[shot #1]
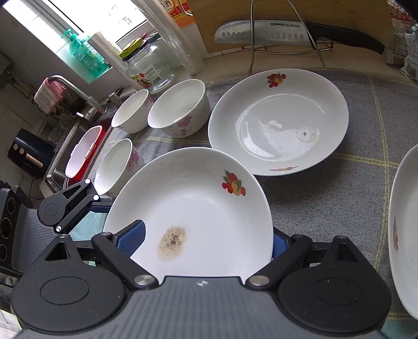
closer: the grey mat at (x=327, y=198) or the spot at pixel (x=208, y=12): The grey mat at (x=327, y=198).
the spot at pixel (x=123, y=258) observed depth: 6.9 cm.
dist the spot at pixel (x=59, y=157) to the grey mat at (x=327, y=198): 112.4 cm.
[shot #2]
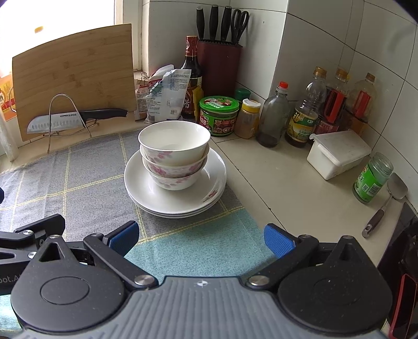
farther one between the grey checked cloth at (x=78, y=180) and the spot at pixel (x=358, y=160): The spot at pixel (x=358, y=160).
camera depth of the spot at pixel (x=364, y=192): 35.3 cm.
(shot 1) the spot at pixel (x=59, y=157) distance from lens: 82.8 cm.
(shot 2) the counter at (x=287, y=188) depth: 38.7 cm.
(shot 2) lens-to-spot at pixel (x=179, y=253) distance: 27.4 cm.
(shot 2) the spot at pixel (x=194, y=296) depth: 4.6 cm.
